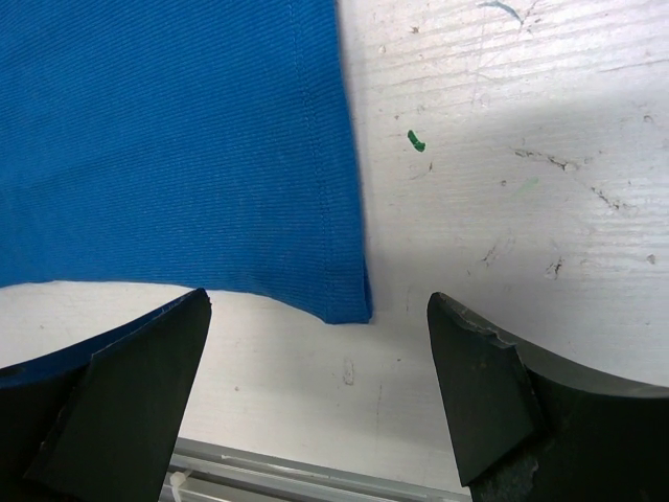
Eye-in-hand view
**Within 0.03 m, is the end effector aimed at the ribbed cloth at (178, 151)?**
no

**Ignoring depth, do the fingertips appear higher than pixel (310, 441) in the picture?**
Yes.

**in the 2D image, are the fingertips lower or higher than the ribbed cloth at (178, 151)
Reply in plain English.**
In the 2D image, the fingertips appear lower than the ribbed cloth at (178, 151).

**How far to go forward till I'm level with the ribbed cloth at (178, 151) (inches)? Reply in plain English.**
The forward distance from the fingertips along the approach axis to the ribbed cloth at (178, 151) is 2.7 in.

